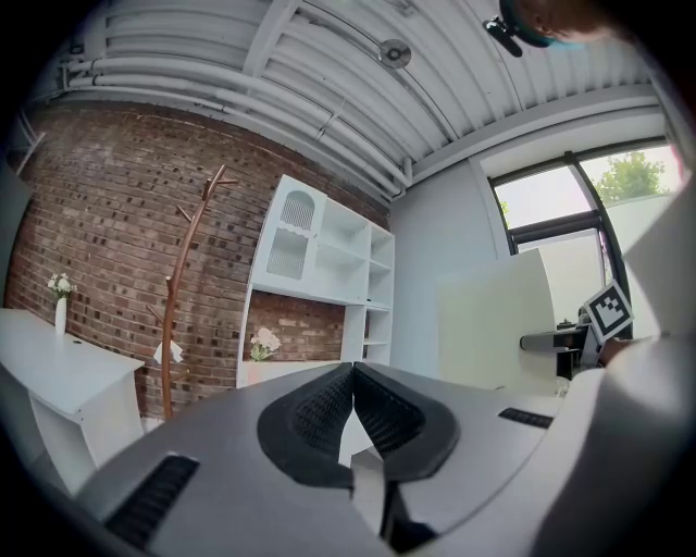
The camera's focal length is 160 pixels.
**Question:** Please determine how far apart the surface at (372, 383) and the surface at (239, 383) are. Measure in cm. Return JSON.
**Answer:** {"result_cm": 85.9}

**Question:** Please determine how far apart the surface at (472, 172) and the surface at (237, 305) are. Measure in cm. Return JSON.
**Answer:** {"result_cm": 214.5}

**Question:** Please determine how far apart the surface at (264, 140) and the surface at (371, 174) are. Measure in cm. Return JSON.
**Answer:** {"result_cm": 100.8}

